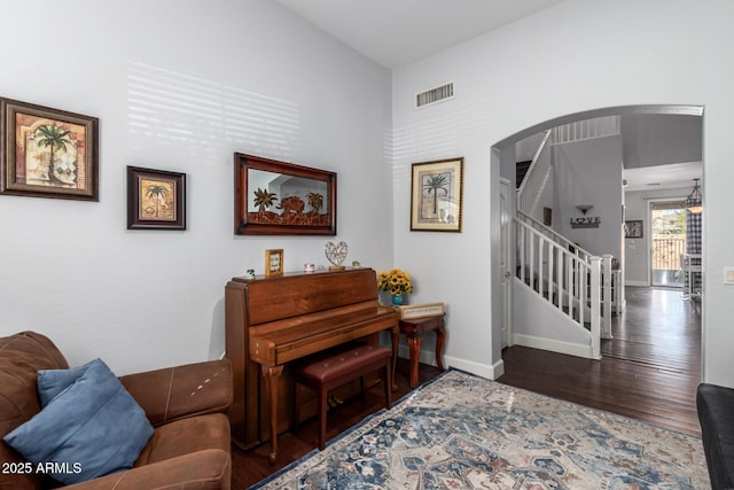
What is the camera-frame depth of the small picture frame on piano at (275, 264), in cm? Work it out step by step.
Opposite edges: (274, 249), (274, 276)
True size parallel to the image plane: about 21.2 cm
Apparent size = 276 - 249 = 27 px
Focal length: about 360 px
Distance from the camera = focal length * true size / apparent size = 360 * 21.2 / 27 = 282.7 cm
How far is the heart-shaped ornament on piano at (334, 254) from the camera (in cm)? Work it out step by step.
Opposite edges: (335, 242), (335, 270)
True size parallel to the image plane: about 26.9 cm
Apparent size = 270 - 242 = 28 px
Distance from the camera = focal length * true size / apparent size = 360 * 26.9 / 28 = 345.9 cm
